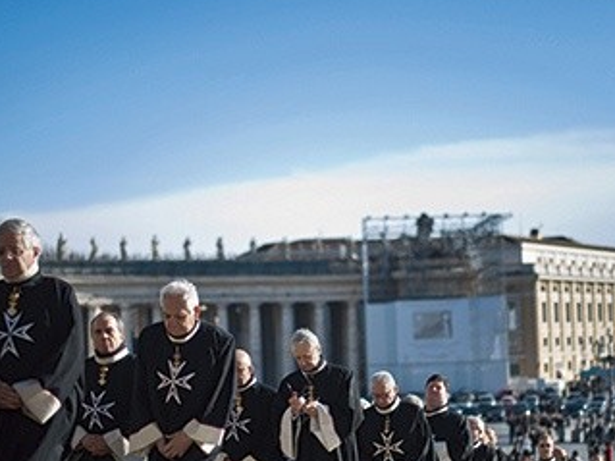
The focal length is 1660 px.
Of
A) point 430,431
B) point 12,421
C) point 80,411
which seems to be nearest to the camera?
point 12,421

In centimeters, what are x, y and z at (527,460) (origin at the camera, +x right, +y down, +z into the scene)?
(248, 258, 1866)

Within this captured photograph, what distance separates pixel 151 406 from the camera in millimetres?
10153

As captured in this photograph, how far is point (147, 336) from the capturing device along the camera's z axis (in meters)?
10.3

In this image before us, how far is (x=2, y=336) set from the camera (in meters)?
9.27

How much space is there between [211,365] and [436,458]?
423 cm

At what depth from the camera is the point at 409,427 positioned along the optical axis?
526 inches

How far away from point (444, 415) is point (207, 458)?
5203 millimetres

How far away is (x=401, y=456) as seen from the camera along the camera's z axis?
44.1 feet

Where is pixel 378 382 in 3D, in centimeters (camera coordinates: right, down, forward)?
(58, 124, 1349)

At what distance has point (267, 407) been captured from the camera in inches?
488

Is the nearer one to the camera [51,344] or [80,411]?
[51,344]

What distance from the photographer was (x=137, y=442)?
10.1 meters

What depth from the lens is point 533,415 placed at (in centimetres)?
6405

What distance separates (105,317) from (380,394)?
2.68 meters

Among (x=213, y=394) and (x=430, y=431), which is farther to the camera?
(x=430, y=431)

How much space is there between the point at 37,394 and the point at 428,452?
5.18 m

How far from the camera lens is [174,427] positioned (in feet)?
32.9

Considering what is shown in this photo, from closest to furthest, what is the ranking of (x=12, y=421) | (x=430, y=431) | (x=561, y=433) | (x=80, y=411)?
1. (x=12, y=421)
2. (x=80, y=411)
3. (x=430, y=431)
4. (x=561, y=433)

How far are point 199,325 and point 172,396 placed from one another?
20.7 inches

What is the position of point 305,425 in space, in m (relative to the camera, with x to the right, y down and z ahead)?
(-0.01, 1.44, 12.27)

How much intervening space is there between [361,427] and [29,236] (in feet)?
15.6
